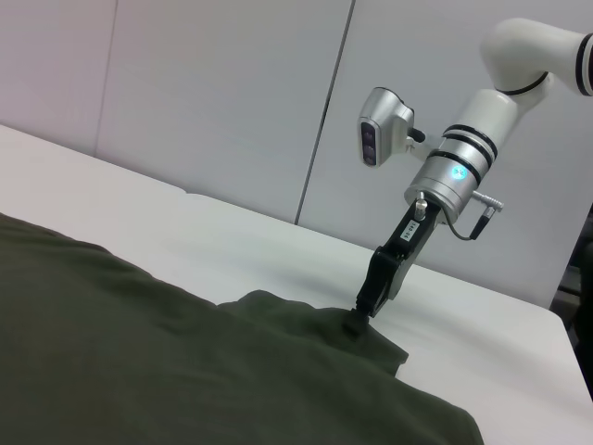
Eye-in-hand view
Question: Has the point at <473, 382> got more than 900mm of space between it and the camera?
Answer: No

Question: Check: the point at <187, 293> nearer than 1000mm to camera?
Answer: Yes

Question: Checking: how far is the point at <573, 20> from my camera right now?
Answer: ~713mm

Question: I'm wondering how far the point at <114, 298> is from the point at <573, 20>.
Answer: ~639mm

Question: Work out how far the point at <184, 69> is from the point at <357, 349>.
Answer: ~554mm

